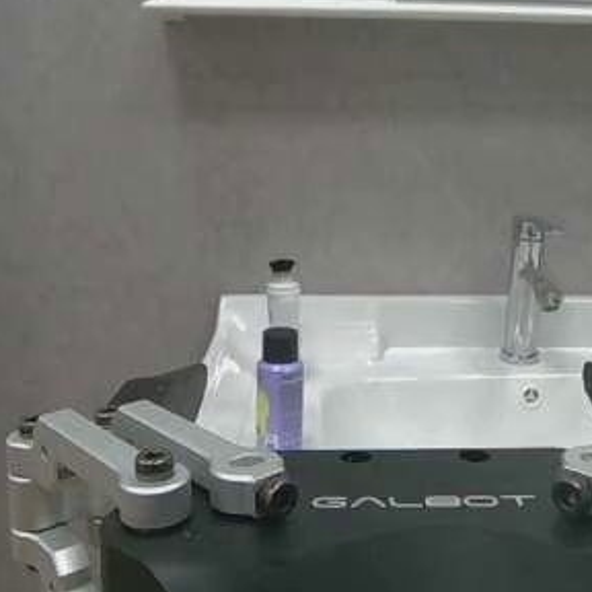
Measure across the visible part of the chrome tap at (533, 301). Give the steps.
Physical size ≈ 19.2 cm
Edge pixels: (528, 362), (542, 219)
Size in the image = √((542 - 528)² + (362 - 219)²) = 144 px
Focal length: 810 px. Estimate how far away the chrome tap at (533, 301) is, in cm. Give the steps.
Distance from the camera = focal length · physical size / size in the image = 810 · 19.2 / 144 = 108.0 cm
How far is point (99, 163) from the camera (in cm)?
108.3
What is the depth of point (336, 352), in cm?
105.5
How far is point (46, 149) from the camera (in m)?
1.078
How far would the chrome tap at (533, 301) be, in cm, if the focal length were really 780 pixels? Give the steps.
Distance from the camera = focal length · physical size / size in the image = 780 · 19.2 / 144 = 104.0 cm
